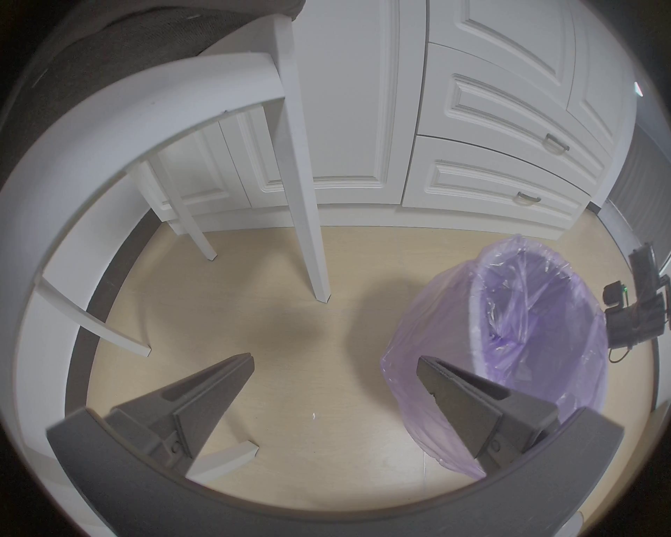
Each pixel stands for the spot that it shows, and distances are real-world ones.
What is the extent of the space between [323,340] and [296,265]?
0.658 feet

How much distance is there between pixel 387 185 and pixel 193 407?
0.476 metres

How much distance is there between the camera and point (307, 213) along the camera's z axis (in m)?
0.205

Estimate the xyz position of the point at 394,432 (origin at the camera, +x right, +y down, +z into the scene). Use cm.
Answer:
(10.1, 27.8, 23.3)

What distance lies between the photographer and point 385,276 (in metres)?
0.414

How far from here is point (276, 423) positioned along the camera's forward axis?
25.0 centimetres

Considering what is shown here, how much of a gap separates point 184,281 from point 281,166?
0.498 meters

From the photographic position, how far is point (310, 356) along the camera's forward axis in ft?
1.055

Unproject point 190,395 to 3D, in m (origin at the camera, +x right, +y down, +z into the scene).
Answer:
(-0.051, 0.045, 0.045)

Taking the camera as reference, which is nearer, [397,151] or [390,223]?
[397,151]

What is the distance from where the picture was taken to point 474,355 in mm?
95

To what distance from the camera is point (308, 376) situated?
11.81 inches

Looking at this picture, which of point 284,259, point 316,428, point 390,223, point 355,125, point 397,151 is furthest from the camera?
point 390,223

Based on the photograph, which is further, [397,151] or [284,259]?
[284,259]

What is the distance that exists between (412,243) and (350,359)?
13.36 inches

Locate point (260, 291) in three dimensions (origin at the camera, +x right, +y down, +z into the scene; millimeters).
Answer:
(-177, 51, 410)

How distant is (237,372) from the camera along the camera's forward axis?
0.254 ft

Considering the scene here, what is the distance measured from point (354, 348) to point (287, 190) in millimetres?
288

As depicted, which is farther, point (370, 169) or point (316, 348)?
point (370, 169)

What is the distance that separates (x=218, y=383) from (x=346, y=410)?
0.947 feet

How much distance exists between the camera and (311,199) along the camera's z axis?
0.202 meters

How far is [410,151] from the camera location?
0.331m

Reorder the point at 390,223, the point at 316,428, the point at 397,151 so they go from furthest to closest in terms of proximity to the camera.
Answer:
the point at 390,223 → the point at 397,151 → the point at 316,428
